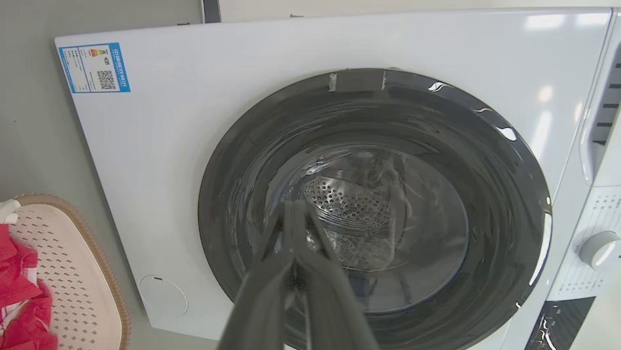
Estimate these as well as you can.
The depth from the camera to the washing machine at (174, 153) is 43.0 cm.
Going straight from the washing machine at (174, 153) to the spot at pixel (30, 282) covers 23.0 cm.
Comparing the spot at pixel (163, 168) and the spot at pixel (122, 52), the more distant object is the spot at pixel (163, 168).
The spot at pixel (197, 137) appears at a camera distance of 41.9 cm.
